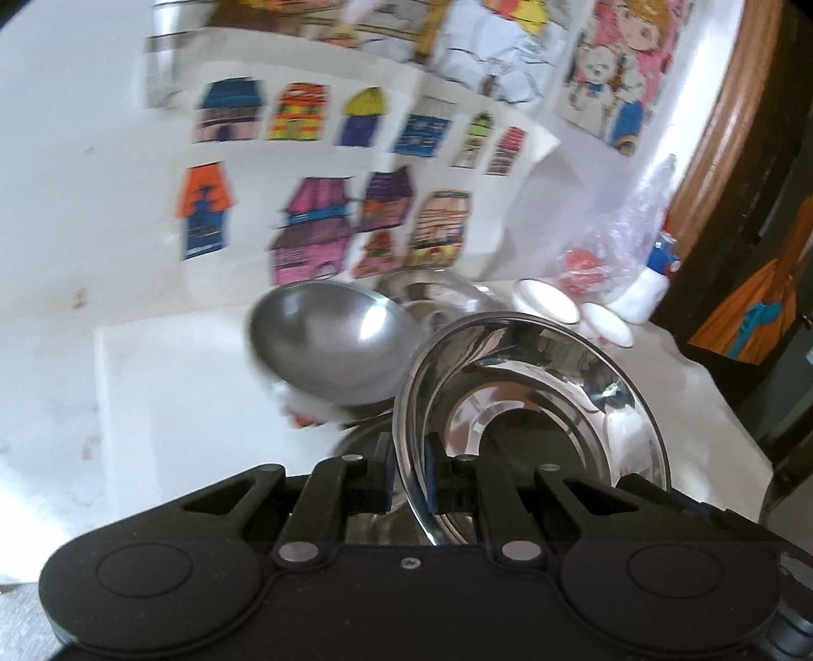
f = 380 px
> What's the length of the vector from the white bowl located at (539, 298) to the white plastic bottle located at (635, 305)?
around 204 mm
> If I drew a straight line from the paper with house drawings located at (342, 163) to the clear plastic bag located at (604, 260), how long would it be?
around 397 mm
